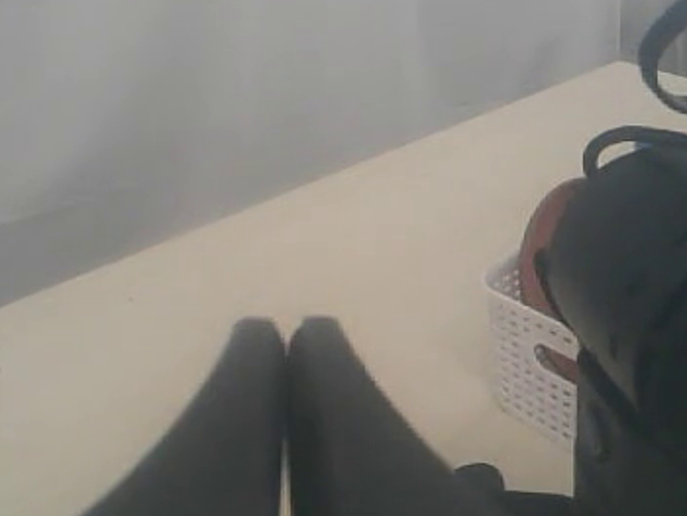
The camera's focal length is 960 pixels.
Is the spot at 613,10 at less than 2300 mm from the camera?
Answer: Yes
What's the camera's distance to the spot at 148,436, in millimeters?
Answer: Approximately 595 mm
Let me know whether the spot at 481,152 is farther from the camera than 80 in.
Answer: No
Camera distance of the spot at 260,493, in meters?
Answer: Approximately 0.079 m
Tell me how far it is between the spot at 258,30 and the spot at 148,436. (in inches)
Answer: Approximately 24.4 in
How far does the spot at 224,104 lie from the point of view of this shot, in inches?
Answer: Approximately 43.9 in
